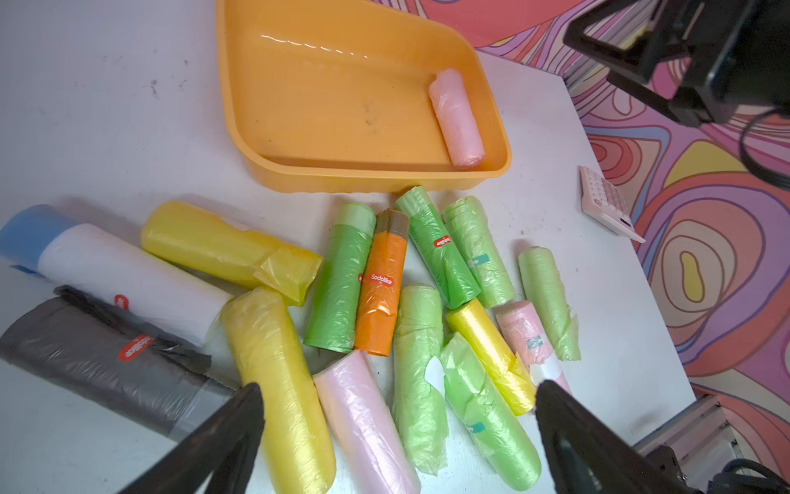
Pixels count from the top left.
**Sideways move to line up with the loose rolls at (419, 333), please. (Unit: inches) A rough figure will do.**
right: 1 inch

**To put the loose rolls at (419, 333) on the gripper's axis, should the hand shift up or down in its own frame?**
down

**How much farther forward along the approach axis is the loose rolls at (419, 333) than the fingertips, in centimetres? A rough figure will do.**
15 centimetres

